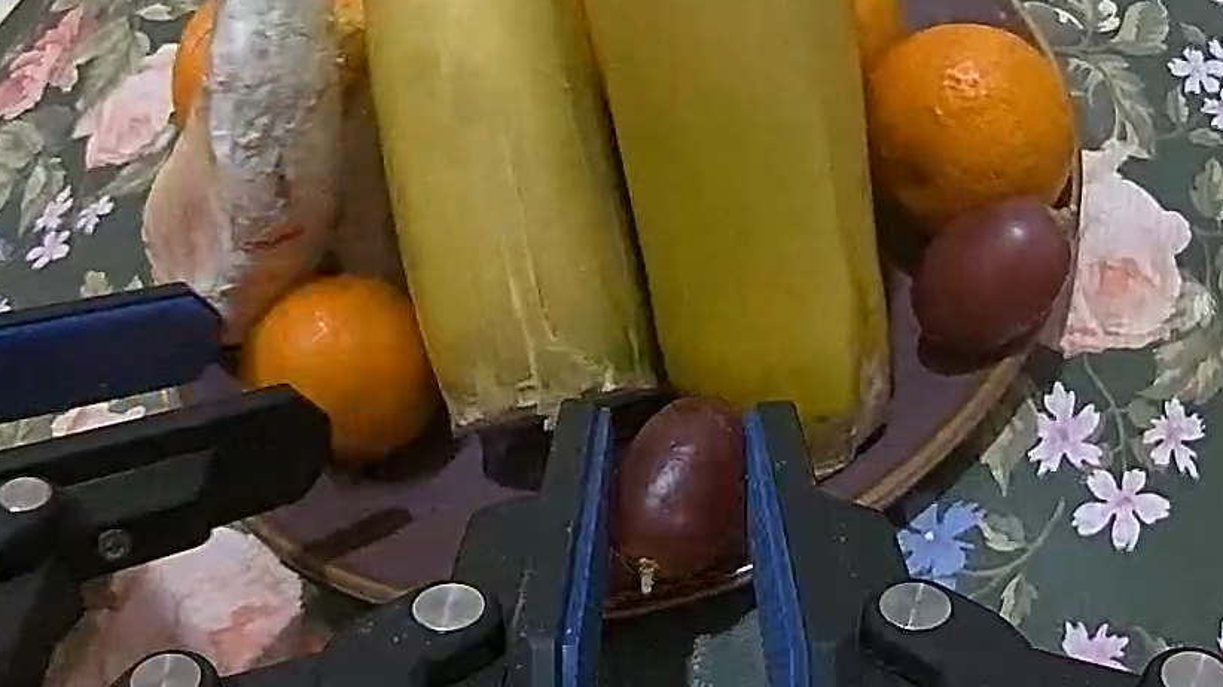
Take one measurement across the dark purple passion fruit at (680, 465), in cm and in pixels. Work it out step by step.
Actual size ≈ 2.4 cm
Edges: (680, 397), (680, 582)
Size in the image = 582 - 397 = 185 px
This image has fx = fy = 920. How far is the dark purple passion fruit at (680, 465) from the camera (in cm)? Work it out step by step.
Depth = focal length × actual size / size in the image = 920 × 2.4 / 185 = 11.9 cm
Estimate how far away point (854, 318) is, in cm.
12.4
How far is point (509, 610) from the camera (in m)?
0.079
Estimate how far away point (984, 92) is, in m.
0.135
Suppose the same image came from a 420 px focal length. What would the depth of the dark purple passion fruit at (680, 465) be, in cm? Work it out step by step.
Depth = focal length × actual size / size in the image = 420 × 2.4 / 185 = 5.4 cm
